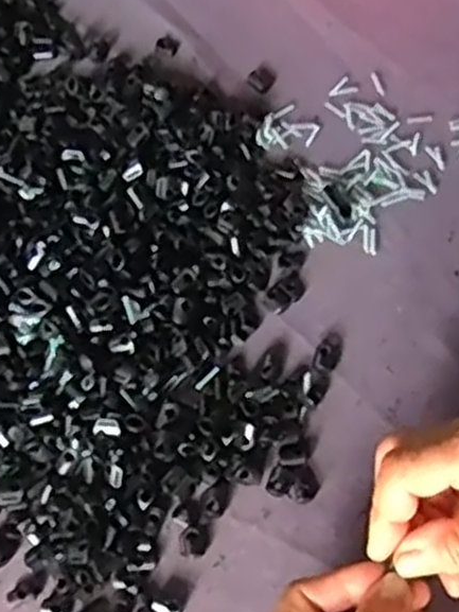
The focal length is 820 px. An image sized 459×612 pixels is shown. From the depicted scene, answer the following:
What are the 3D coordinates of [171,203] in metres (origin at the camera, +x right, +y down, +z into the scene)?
(-0.034, -0.061, 0.495)

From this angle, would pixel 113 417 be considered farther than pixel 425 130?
No

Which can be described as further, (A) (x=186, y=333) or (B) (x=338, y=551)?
(A) (x=186, y=333)

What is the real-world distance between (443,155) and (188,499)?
0.871 feet

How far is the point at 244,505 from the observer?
41.6 cm

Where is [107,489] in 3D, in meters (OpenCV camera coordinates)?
(-0.062, 0.093, 0.416)

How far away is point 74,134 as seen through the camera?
0.530 metres

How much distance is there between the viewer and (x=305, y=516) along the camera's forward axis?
16.24 inches

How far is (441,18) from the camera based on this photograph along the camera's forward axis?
1.870 ft

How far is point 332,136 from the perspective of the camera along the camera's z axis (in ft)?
1.722

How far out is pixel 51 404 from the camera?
430 mm

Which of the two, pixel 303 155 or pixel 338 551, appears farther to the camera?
pixel 303 155

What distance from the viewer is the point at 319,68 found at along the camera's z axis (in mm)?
554

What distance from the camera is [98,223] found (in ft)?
1.571

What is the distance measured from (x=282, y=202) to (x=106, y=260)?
4.31 inches

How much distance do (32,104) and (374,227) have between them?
23.7cm

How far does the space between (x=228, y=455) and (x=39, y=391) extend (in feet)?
0.343

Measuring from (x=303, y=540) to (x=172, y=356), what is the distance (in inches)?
4.73

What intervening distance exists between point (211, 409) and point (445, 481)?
0.495ft

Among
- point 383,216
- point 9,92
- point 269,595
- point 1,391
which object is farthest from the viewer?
point 9,92

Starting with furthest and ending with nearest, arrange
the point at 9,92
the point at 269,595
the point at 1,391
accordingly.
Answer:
1. the point at 9,92
2. the point at 1,391
3. the point at 269,595

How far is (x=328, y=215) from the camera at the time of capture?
1.611 feet

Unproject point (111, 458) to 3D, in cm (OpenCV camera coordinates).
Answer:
(-6.0, 7.9, 42.2)
